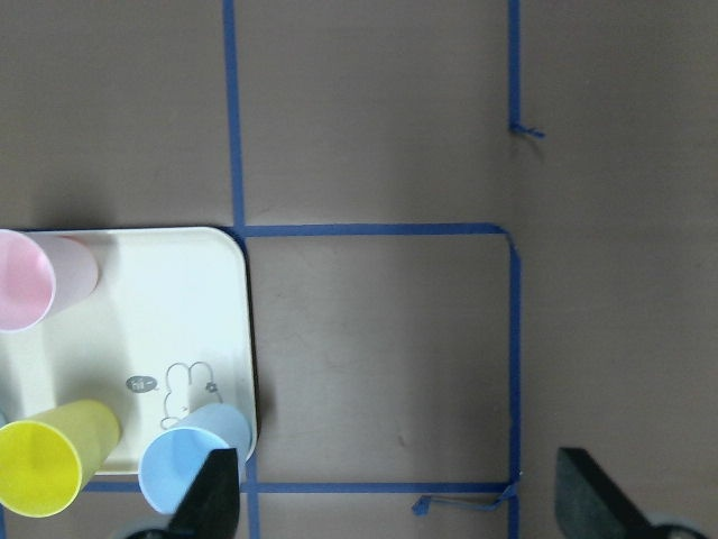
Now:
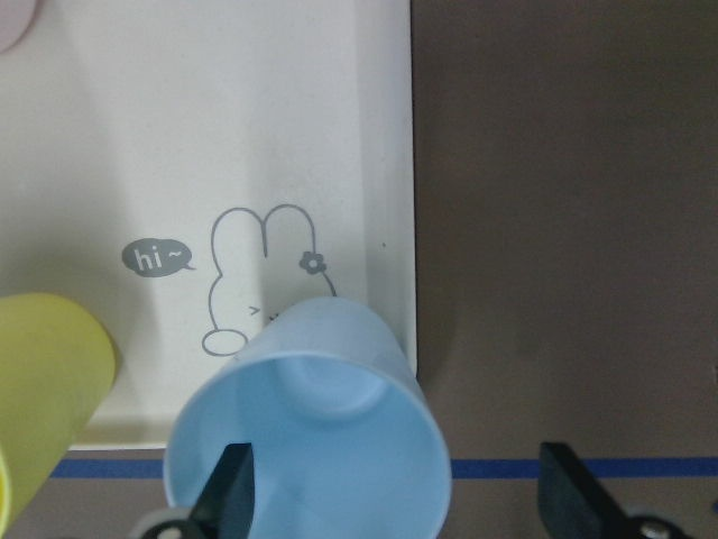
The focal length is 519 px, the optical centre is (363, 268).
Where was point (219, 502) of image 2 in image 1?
on the gripper
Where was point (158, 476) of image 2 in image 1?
[138, 490]
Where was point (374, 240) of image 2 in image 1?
[238, 377]
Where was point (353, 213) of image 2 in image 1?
[229, 365]
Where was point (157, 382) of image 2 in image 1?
[138, 442]
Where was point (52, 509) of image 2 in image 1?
[79, 509]
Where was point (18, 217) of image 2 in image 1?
[80, 365]
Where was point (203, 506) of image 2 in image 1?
on the gripper
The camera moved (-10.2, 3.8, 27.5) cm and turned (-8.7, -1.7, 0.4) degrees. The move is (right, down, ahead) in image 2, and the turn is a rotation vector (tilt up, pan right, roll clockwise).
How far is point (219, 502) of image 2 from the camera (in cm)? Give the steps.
In image 1: it moves with the camera, so can't triangulate
Depth ≈ 11.5 cm
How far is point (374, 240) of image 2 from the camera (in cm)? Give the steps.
In image 1: (238, 377)
Lens distortion: small
With the camera's turn undone = (238, 377) rotated by (8.7, 1.7, -0.4) degrees = (257, 297)
Disparity in x = 257 - 374 = -117 px
Pixels from centre = 257 - 363 = -106 px
Depth = (focal length × move right - pixels from centre × move ahead) / disparity = (519 × (-10.2) - (-106) × 27.5) / (-117) = (-5293.8 - (-2915)) / (-117) = -2378.8 / (-117) = 20.3 cm
